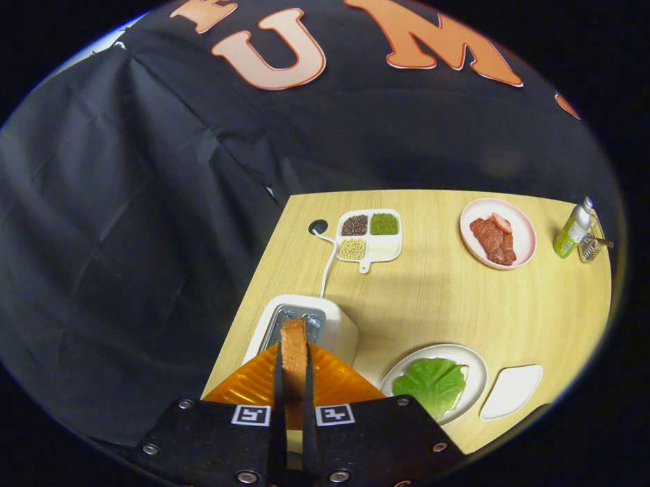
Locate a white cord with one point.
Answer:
(328, 264)

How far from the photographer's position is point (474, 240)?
0.44m

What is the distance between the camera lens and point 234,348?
45.9 centimetres

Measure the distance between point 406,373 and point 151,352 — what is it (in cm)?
84.9

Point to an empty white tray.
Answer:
(512, 390)

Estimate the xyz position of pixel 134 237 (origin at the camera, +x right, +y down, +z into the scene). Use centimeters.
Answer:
(-63.3, -3.2, 56.6)

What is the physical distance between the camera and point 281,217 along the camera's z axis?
2.324 feet

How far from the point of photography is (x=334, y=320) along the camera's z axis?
0.905ft

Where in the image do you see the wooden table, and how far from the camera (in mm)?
(440,293), 403 mm

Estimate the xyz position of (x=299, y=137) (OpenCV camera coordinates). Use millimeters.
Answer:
(-79, -429, 718)

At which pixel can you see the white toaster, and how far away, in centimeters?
(337, 329), 27.0 centimeters

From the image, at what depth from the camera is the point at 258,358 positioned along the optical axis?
11.2 cm

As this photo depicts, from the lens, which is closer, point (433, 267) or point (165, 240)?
point (433, 267)

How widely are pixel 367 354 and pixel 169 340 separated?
75.3 cm

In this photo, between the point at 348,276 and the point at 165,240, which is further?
the point at 165,240

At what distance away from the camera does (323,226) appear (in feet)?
2.03

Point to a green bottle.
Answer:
[572, 229]

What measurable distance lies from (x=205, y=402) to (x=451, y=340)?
0.42 m

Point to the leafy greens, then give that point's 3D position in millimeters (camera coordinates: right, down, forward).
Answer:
[429,384], at (187, 262, 278)

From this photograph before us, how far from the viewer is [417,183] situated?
0.68 m

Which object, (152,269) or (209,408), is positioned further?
(152,269)

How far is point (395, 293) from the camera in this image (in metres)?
0.44

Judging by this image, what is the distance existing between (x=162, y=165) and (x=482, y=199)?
1007 millimetres
